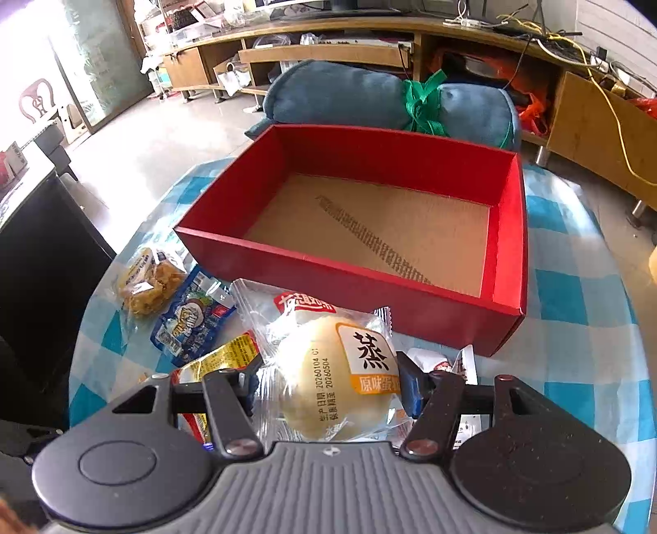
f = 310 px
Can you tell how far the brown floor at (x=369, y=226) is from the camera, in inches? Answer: I'd estimate 11.9 inches.
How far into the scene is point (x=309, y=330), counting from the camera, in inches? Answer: Estimated at 4.7 inches.
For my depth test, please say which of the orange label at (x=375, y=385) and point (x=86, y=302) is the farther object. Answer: I think point (x=86, y=302).
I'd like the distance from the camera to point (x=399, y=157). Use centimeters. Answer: Looks like 30.0 centimeters.
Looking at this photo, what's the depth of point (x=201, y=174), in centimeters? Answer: 41.0 centimeters, roughly.
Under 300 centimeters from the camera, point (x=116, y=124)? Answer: yes
